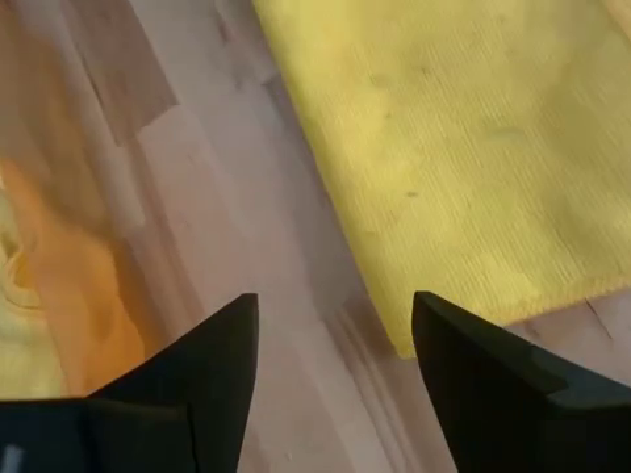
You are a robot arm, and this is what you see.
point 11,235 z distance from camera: 18 cm.
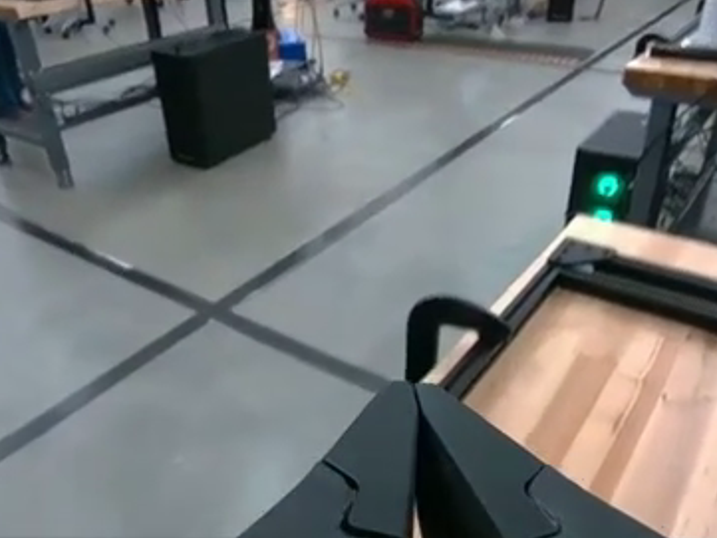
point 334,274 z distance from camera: 226 cm.
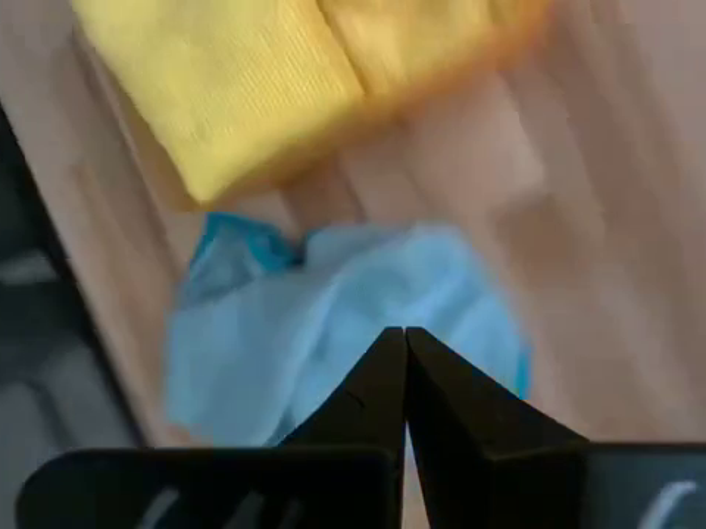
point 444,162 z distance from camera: 24 cm.
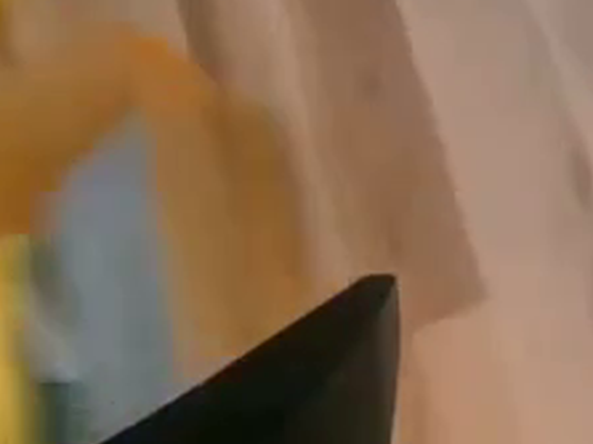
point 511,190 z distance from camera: 26 cm.
